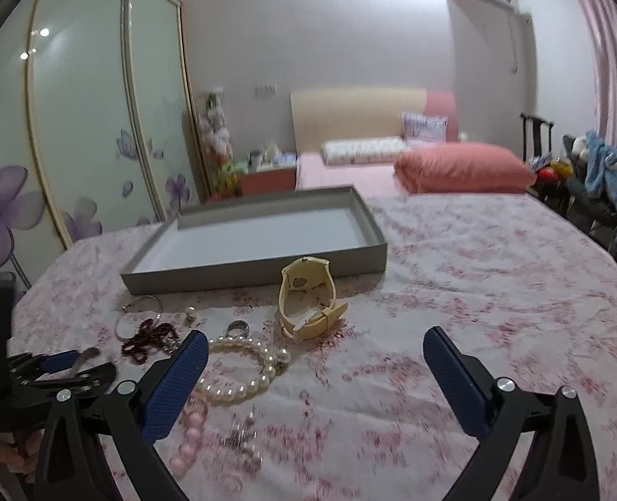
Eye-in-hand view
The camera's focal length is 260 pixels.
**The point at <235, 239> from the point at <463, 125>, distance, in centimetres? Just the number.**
251.2

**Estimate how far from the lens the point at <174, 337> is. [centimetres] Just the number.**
22.0

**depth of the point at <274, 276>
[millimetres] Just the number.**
270

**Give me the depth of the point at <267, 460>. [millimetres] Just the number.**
123

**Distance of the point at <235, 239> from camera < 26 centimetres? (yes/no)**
no

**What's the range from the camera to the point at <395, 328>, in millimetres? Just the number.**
206

